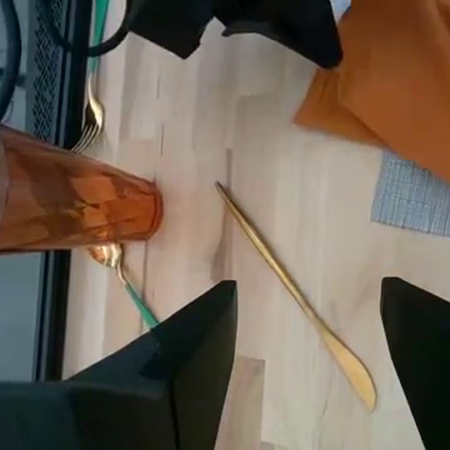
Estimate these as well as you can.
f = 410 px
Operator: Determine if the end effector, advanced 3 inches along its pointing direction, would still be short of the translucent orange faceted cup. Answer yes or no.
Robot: Yes
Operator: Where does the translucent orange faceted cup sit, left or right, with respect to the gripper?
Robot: Left, no doubt.
